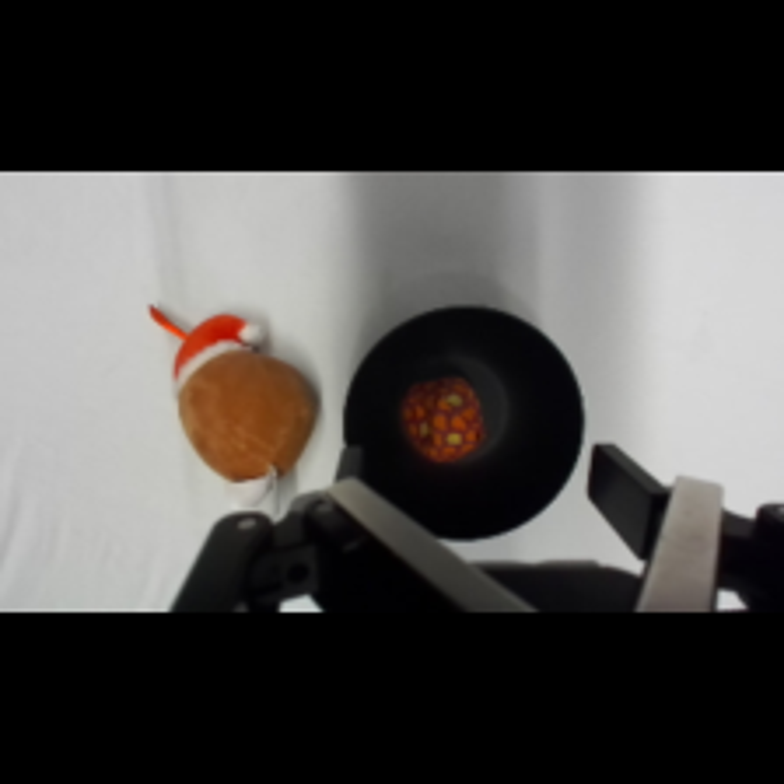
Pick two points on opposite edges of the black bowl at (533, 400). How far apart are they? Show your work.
Physical size ≈ 17.8 cm
Edge pixels: (374, 348), (562, 489)
Size in pixels = √((562 − 374)² + (489 − 348)²) = 235 px
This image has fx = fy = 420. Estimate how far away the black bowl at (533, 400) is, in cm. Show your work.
Depth = focal length × physical size / size in pixels = 420 × 17.8 / 235 = 31.8 cm
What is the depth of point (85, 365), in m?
0.362
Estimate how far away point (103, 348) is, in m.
0.360
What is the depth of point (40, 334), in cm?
35.8
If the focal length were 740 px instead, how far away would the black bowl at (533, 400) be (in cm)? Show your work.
Depth = focal length × physical size / size in pixels = 740 × 17.8 / 235 = 56.1 cm
